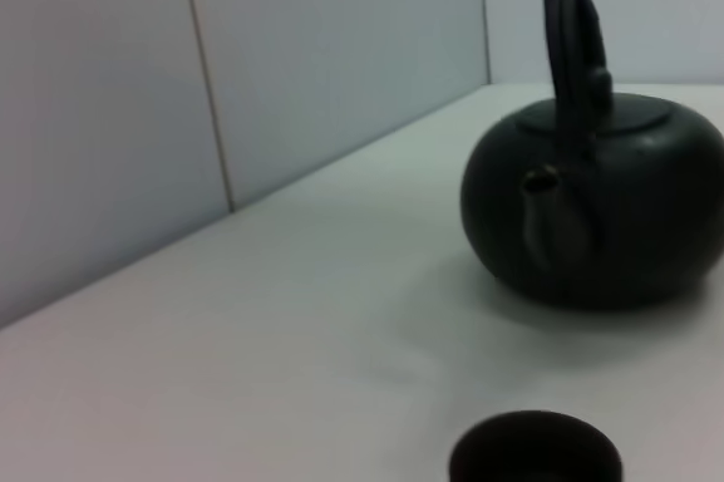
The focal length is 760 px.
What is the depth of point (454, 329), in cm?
36.1
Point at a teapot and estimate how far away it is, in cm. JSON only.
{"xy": [600, 206], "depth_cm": 32.8}
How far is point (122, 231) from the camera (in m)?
0.49
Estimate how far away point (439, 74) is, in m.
0.76
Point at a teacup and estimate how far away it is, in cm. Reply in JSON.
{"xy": [536, 455], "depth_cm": 23.4}
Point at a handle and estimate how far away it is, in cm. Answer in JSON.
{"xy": [569, 29], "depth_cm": 33.1}
